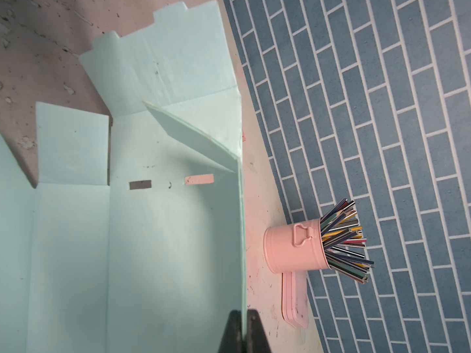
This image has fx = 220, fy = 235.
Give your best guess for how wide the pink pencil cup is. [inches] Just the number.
4.4
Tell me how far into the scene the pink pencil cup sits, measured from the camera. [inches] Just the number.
16.5
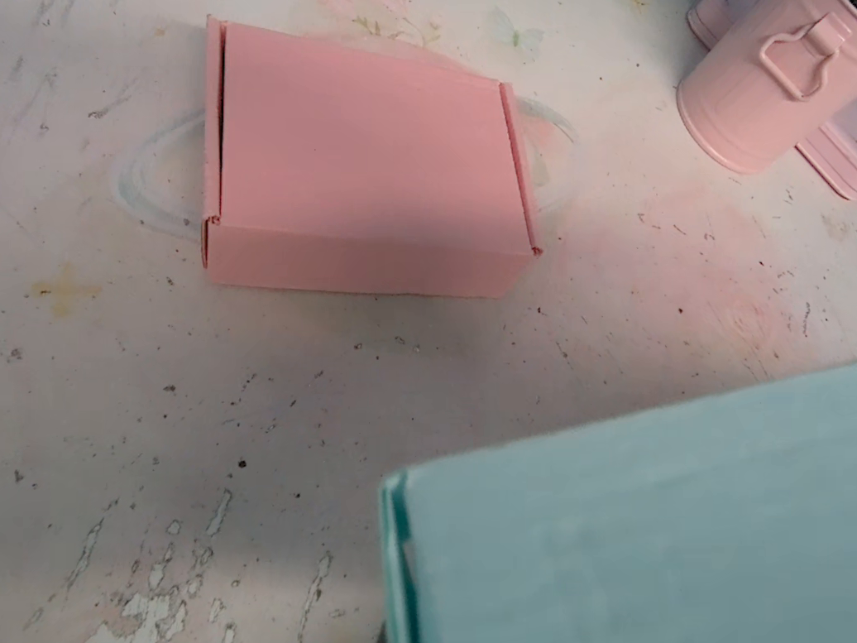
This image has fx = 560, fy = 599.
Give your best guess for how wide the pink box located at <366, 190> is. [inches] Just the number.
6.0
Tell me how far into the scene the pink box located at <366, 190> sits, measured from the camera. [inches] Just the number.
9.7
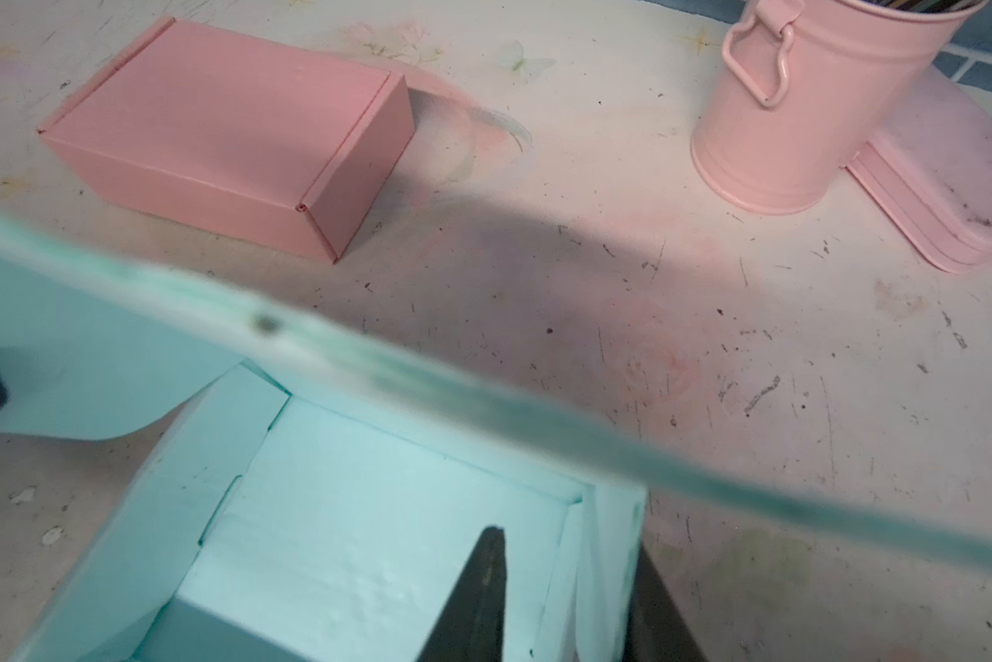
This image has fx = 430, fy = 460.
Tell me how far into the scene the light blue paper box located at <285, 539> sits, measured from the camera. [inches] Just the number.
6.9
